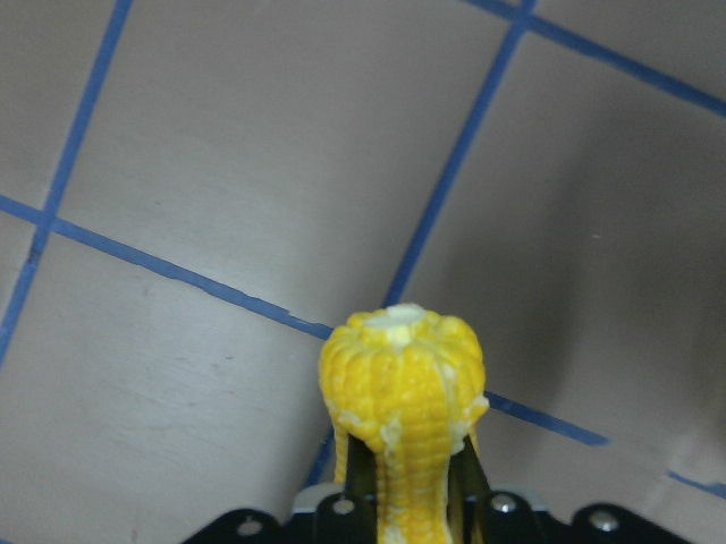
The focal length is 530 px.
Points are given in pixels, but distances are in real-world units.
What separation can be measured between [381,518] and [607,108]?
319 millimetres

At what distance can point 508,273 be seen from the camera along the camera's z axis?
1.160 ft

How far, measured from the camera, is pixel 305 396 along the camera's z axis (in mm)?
363

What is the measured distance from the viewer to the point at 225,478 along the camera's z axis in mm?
370

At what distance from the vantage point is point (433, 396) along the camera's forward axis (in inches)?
5.35

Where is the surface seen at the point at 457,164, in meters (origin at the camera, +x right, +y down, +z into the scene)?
(0.060, -0.072, 0.344)

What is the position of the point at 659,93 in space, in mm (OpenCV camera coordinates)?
(190, -117, 340)

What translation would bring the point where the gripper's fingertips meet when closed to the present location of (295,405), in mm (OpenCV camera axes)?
(-61, 33, 204)

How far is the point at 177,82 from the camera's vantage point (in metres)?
0.337

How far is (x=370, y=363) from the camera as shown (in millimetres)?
140

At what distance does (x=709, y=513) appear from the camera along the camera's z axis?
37.8 centimetres

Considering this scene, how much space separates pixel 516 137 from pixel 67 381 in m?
0.345

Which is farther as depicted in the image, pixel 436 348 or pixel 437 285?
pixel 437 285

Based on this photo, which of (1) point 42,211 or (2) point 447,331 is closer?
(2) point 447,331

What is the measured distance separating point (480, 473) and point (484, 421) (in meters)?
0.249

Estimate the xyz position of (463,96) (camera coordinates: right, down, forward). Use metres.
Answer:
(0.063, -0.114, 0.339)

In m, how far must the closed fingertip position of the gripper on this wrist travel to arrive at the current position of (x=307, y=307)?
0.205

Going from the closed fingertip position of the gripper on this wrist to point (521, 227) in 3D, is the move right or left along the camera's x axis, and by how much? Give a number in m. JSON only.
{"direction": "right", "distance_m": 0.091}

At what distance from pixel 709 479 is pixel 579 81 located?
0.295 metres

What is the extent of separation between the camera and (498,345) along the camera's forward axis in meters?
0.360

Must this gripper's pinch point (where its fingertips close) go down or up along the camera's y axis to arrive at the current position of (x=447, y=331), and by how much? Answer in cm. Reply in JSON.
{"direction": "up", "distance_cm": 4.1}

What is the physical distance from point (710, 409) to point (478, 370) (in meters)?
0.312

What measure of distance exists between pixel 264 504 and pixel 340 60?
0.308 meters

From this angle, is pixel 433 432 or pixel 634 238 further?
pixel 634 238

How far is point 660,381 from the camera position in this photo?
0.364 meters
